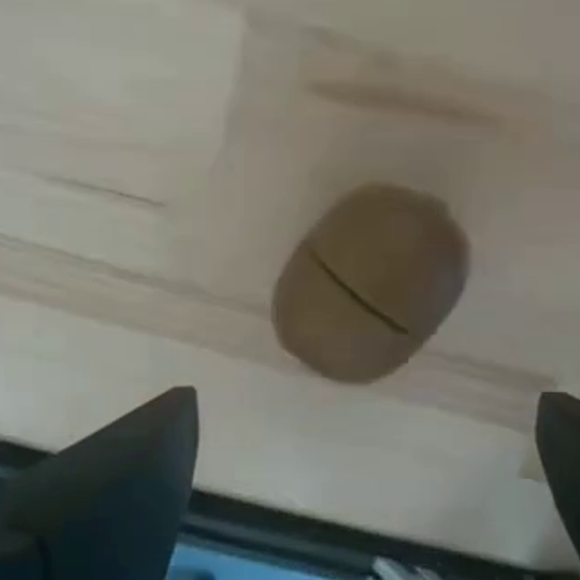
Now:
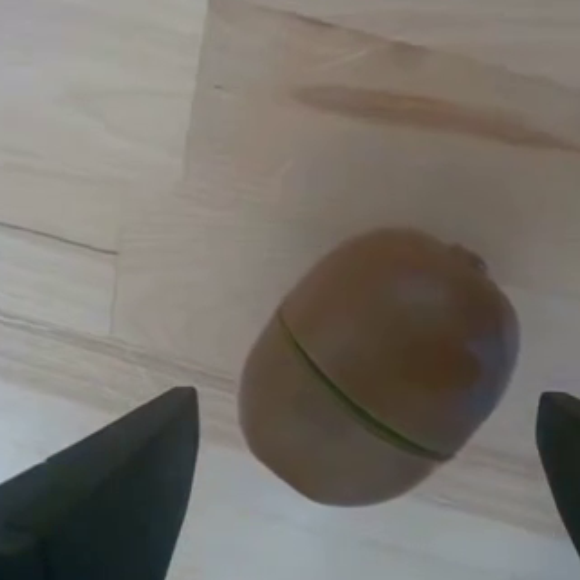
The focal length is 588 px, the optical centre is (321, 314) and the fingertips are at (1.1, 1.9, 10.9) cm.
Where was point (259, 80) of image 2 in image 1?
[283, 77]
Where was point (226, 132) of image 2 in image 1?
[257, 115]
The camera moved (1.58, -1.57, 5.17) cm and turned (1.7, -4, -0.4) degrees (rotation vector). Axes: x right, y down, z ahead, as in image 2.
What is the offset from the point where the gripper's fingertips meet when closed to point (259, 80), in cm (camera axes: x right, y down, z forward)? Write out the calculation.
Same point in image 1: (283, 77)
Lens distortion: small
With the camera's turn undone = (283, 77) rotated by (-1.7, 4, 0.4) degrees = (326, 97)
Disparity in x = 326 - 259 = 67 px
Pixels from centre = 326 - 321 = 5 px
Depth = (focal length * move right - pixels from centre * move ahead) / disparity = (588 * 1.58 - 5 * 5.17) / 67 = (929.04 - 25.85) / 67 = 903.19 / 67 = 13.5 cm
Right of the camera = (x - centre x) * depth / focal length = (259 - 321) * 13.5 / 588 = -1.4 cm
Down from the camera = (y - centre y) * depth / focal length = (80 - 314) * 13.5 / 588 = -5.4 cm
From the fingertips = (right, down, depth) - fingertips = (-1.4, -5.4, 13.5) - (1.1, 1.9, 10.9) = (-2.5, -7.3, 2.6) cm
Between the fingers? no
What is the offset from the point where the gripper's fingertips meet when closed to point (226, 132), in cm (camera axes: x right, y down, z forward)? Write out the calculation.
Same point in image 1: (257, 115)
Lens distortion: small
With the camera's turn undone = (257, 115) rotated by (-1.7, 4, 0.4) degrees = (300, 135)
Disparity in x = 300 - 226 = 74 px
Pixels from centre = 300 - 321 = -21 px
Depth = (focal length * move right - pixels from centre * move ahead) / disparity = (588 * 1.58 - (-21) * 5.17) / 74 = (929.04 - (-108.57)) / 74 = 1037.61 / 74 = 14.0 cm
Right of the camera = (x - centre x) * depth / focal length = (226 - 321) * 14.0 / 588 = -2.3 cm
Down from the camera = (y - centre y) * depth / focal length = (132 - 314) * 14.0 / 588 = -4.3 cm
From the fingertips = (right, down, depth) - fingertips = (-2.3, -4.3, 14.0) - (1.1, 1.9, 10.9) = (-3.4, -6.2, 3.1) cm
Between the fingers? no
